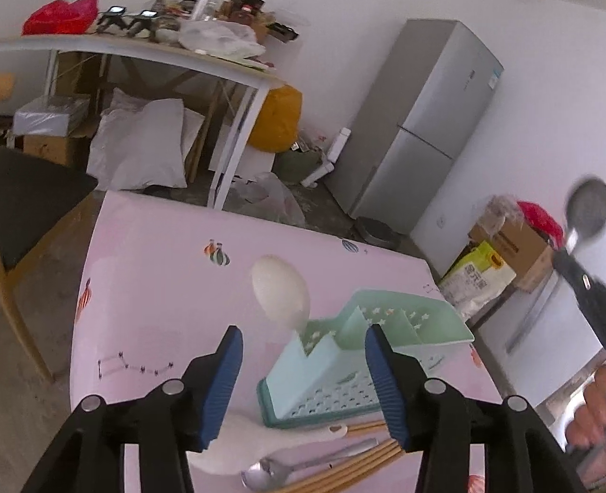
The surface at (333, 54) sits 1751 mm from the camera.
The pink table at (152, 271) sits 329 mm from the camera.
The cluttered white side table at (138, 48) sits 585 mm from the camera.
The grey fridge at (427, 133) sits 1683 mm from the camera.
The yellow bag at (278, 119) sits 1568 mm from the camera.
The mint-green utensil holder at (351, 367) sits 192 mm from the camera.
